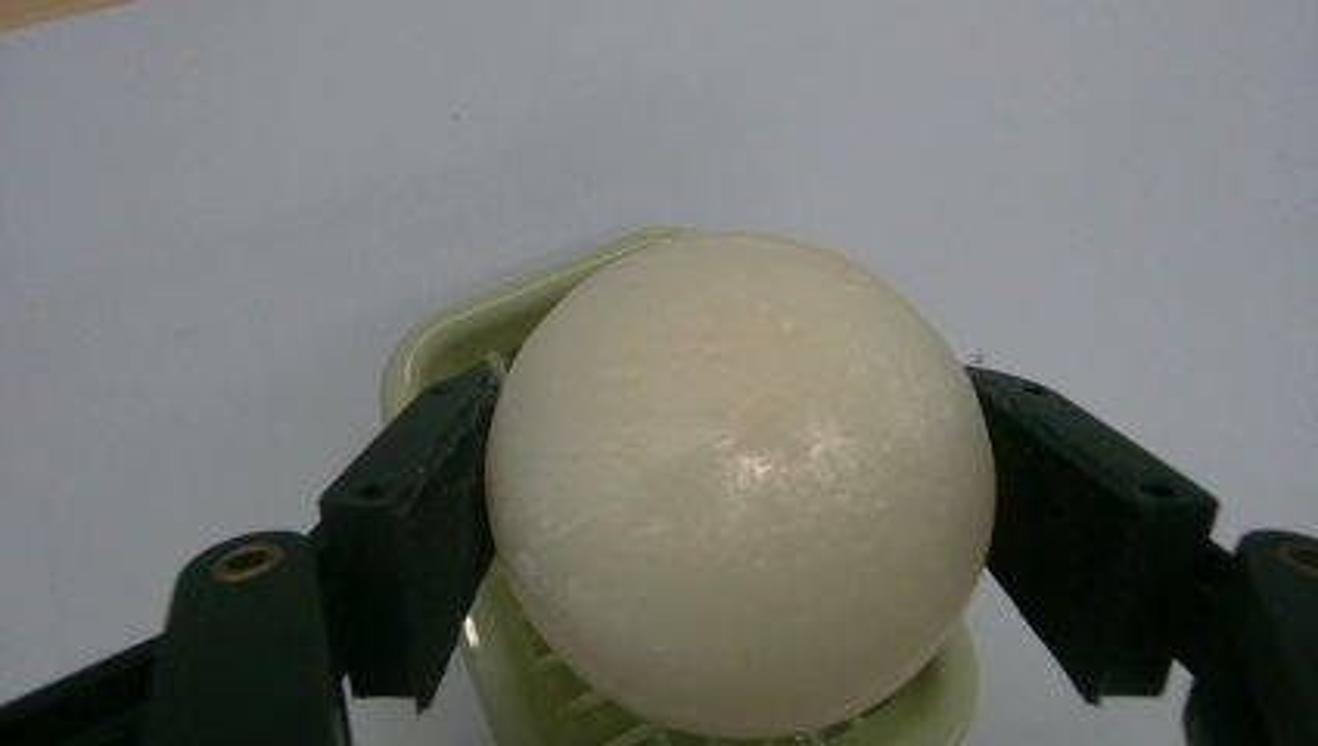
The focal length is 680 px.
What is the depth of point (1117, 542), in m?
0.069
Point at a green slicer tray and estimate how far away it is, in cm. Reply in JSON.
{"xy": [545, 710], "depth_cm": 12.2}
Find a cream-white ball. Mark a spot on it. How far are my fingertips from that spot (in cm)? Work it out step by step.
Where the fingertips would meet: pixel (716, 418), depth ≈ 11.4 cm
Cream-white ball: pixel (738, 477), depth ≈ 7.1 cm
Forward = object depth - fingertip depth = 7.1 - 11.4 = -4.3 cm
Right of the fingertips ≈ -0.1 cm
Down from the fingertips ≈ 0.3 cm
Straight-line distance = √(forward² + right² + down²) = √((-4.3)² + (-0.1)² + 0.3²) = 4.3 cm
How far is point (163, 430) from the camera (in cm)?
16.7
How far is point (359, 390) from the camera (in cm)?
17.3
